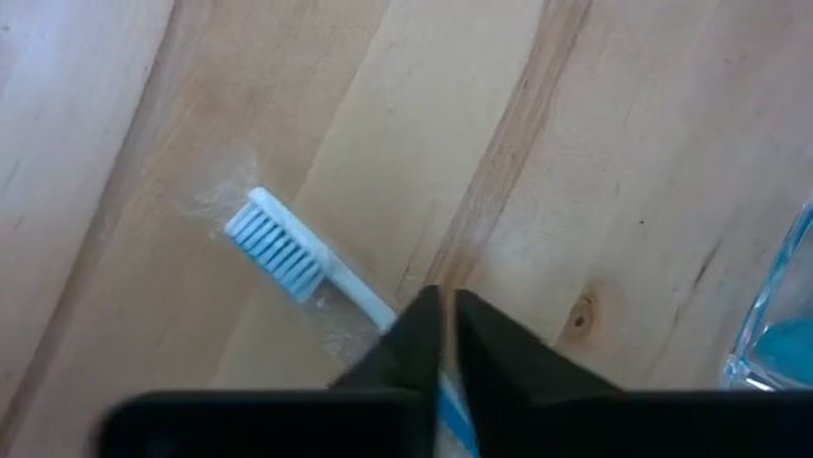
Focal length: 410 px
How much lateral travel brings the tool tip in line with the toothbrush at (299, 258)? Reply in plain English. Lining my fingers up with the toothbrush at (299, 258) takes a sideways move of 3.7 cm to the left.
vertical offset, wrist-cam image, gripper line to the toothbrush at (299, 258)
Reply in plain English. On the wrist cam picture, the toothbrush at (299, 258) is away from where the fingers aim, vertically, by 1.5 cm up.
